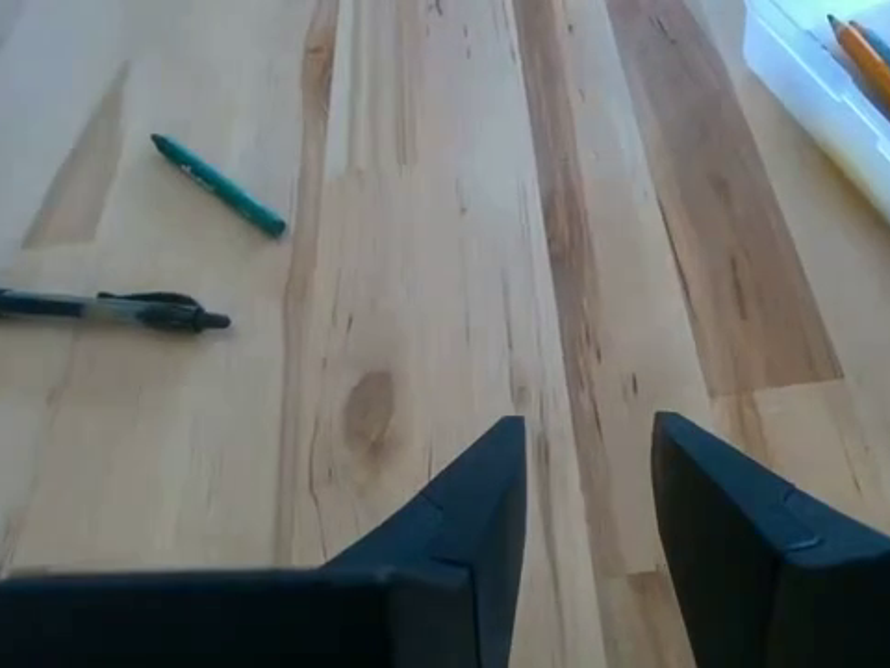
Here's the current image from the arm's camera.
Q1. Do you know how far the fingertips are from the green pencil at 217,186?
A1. 21 centimeters

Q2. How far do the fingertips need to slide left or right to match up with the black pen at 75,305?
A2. 18 centimeters left

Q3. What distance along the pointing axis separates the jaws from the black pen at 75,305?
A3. 11 centimeters

